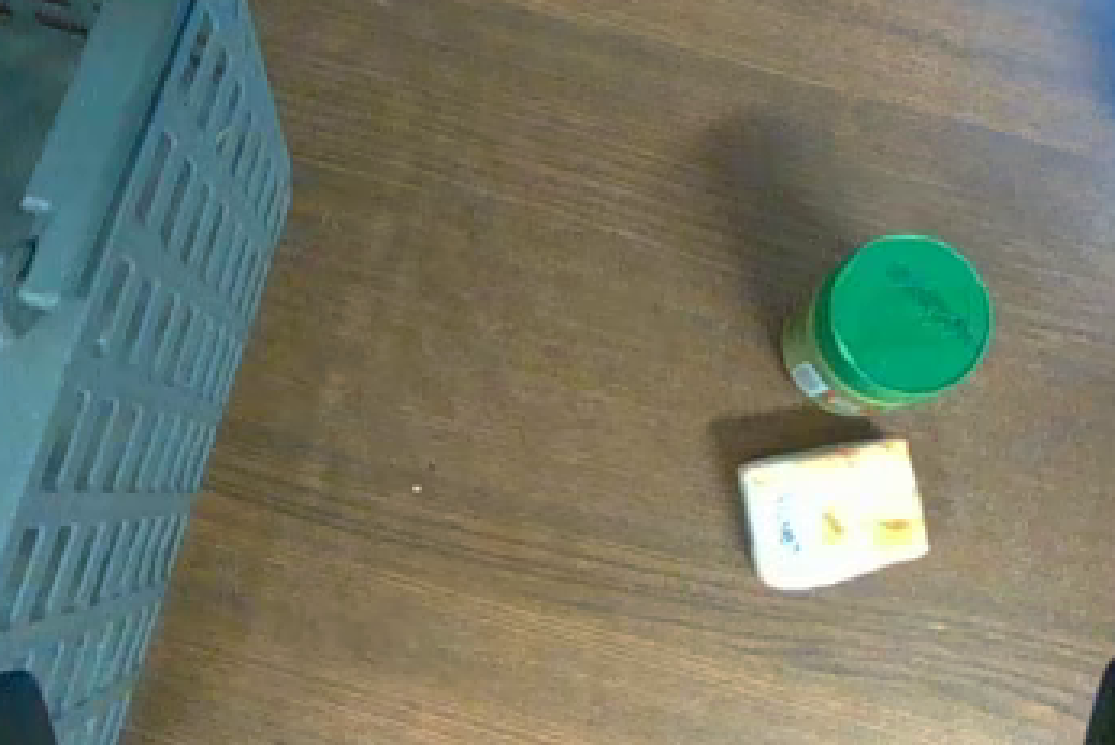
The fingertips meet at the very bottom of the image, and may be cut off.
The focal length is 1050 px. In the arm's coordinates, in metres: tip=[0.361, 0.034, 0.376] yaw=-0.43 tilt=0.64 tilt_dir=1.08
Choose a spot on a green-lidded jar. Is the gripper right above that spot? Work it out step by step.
Green-lidded jar: pixel (887, 333)
Going straight down, the gripper lands at: (536, 585)
Offset right in the image ≈ 0.138 m
Offset up in the image ≈ 0.103 m
Image right, in the arm's axes = (cos(yaw), sin(yaw)) = (cos(-0.43), sin(-0.43)) = (0.909, -0.417)
Image up, in the arm's axes = (-sin(yaw), cos(yaw)) = (0.417, 0.909)
Move = offset right × image right + offset up × image up = 0.138 × (0.909, -0.417) + 0.103 × (0.417, 0.909) = (0.168, 0.036) m
Goal = tip + move = (0.361, 0.034) + (0.168, 0.036) = (0.529, 0.070) m
Length of the move = √(0.168² + 0.036²) = 0.172 m
Lined up (within 0.02 m)? 0.172 ≥ 0.02, so no
